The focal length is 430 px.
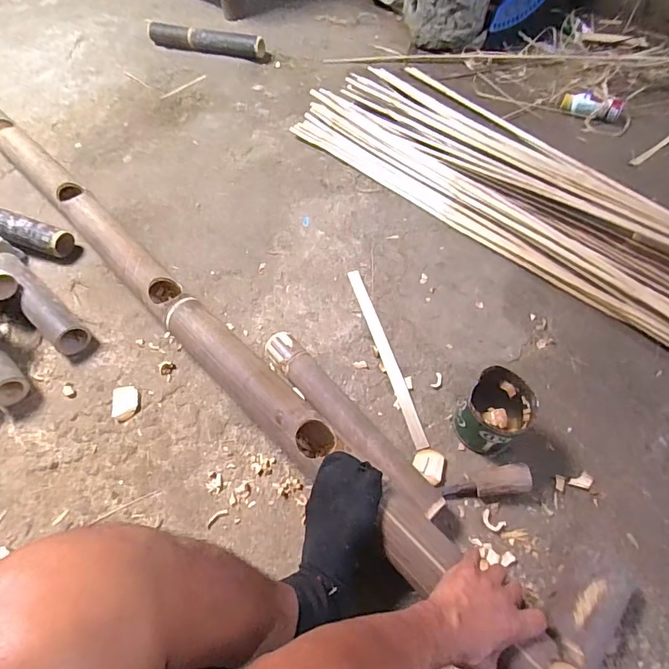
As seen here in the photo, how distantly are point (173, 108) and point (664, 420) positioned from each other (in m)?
1.438

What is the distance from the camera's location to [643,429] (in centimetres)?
70.6

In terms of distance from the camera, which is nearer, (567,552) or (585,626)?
(585,626)

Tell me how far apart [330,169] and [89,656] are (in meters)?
1.067

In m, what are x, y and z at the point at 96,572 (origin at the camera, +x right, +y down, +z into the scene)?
(-0.127, 0.127, 0.231)

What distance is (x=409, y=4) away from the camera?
4.544 feet

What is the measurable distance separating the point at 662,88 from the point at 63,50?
1.857 meters

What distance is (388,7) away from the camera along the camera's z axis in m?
1.479

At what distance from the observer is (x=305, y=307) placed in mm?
872

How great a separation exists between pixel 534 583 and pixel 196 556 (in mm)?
506

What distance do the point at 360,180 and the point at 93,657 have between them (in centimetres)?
104.3

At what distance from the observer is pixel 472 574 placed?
49.7cm

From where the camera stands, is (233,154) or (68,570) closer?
(68,570)

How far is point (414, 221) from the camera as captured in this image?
0.984m

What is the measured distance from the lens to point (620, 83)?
1180 mm

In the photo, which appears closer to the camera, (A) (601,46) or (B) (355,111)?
(B) (355,111)

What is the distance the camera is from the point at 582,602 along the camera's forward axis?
1.775ft

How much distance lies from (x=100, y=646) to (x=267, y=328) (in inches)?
26.07

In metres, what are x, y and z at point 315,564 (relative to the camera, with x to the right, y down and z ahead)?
(-0.022, 0.278, 0.523)

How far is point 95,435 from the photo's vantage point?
75.4 centimetres

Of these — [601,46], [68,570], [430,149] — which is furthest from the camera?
[601,46]

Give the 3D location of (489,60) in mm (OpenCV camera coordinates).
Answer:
(461, -817, 1289)

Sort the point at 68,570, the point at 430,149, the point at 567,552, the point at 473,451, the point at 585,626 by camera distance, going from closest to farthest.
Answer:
the point at 68,570, the point at 585,626, the point at 567,552, the point at 473,451, the point at 430,149
